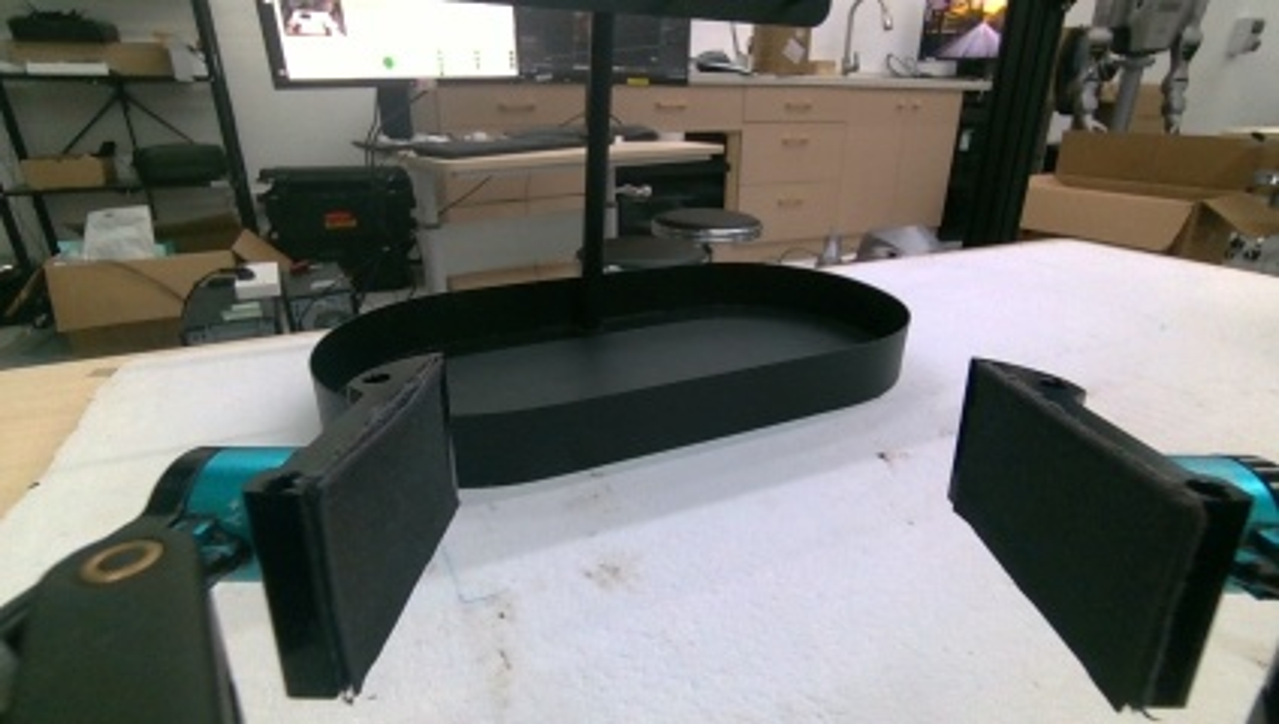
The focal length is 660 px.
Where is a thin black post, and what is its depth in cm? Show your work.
Pixel: (1009, 143)
Endpoints: (990, 117), (1046, 129)
Size in pixels = √((1046 − 990)² + (129 − 117)²) = 57 px
Actual size ≈ 12.4 cm
Distance from the camera = focal length × actual size ÷ size in pixels = 660 × 12.4 ÷ 57 = 143.6 cm
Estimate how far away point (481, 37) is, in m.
1.676
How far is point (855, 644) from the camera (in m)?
0.178
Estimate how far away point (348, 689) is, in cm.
7.1
